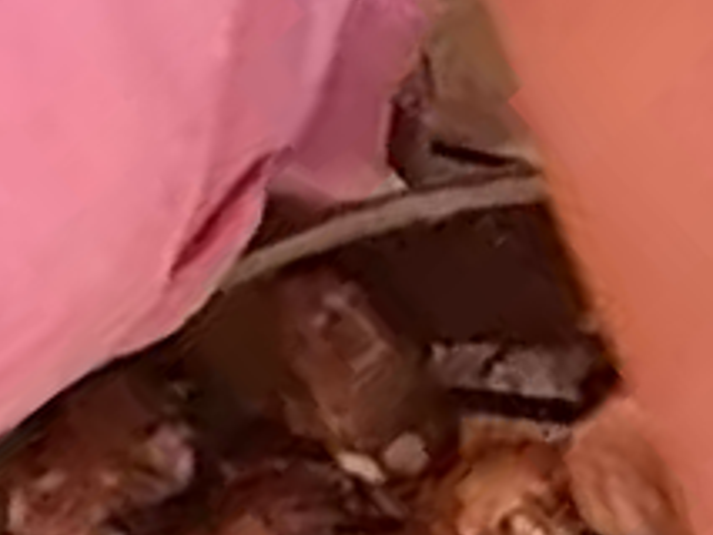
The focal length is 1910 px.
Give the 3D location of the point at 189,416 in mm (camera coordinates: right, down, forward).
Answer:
(-47, 42, 536)

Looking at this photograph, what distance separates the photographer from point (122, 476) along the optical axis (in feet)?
1.720

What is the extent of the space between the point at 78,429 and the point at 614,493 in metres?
0.155

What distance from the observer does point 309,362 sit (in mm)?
526

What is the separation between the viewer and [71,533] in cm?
52.7

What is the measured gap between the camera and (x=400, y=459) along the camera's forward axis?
1.700 feet

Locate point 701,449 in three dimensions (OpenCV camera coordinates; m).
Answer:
(0.074, 0.039, 0.410)

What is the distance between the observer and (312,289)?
0.530 meters

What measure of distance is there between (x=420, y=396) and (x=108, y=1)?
0.229 meters

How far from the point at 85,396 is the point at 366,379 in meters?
0.078

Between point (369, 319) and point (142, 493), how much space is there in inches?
3.07

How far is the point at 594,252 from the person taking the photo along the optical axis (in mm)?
420

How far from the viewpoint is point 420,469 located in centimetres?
52.6

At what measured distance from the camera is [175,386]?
0.542m

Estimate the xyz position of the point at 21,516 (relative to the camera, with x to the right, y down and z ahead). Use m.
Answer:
(-0.095, 0.071, 0.551)

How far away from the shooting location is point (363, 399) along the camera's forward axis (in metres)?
0.523
